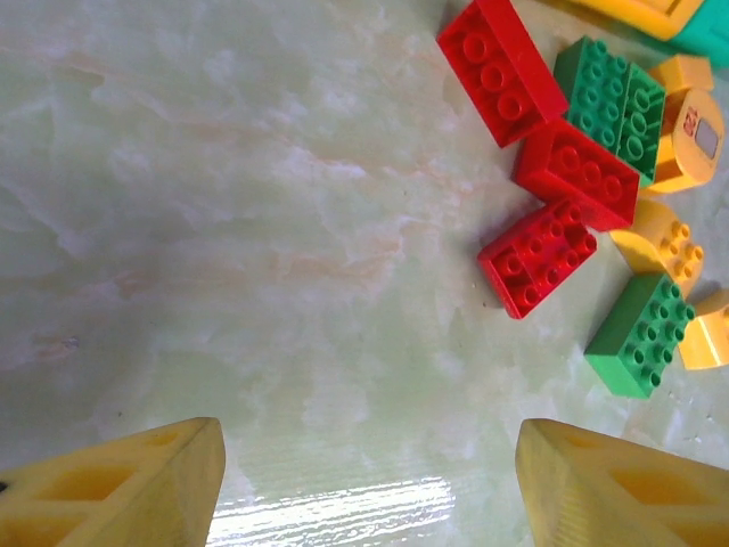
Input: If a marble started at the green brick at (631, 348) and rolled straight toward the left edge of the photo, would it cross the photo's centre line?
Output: Yes
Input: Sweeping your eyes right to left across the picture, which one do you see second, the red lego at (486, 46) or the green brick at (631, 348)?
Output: The red lego
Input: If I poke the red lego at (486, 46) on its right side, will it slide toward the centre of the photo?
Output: Yes
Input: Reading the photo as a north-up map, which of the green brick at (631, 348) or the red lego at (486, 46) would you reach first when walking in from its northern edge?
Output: The red lego
